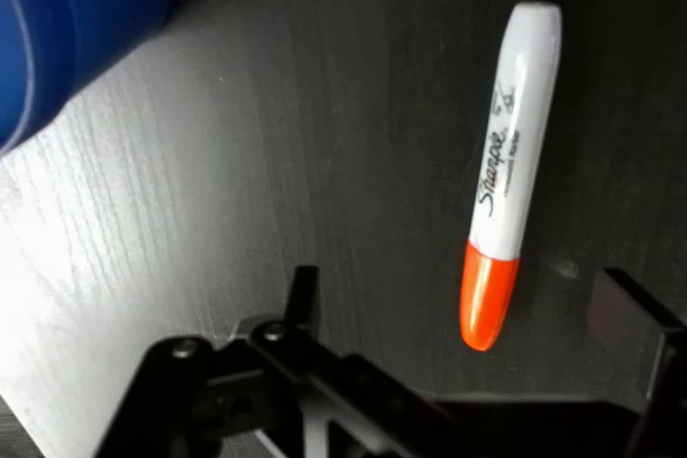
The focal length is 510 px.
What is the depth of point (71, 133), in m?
0.209
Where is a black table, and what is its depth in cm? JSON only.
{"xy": [359, 189], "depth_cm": 20.4}
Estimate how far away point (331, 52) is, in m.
0.177
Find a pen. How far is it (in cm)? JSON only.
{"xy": [513, 142], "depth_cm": 16.6}
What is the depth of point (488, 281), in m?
0.196
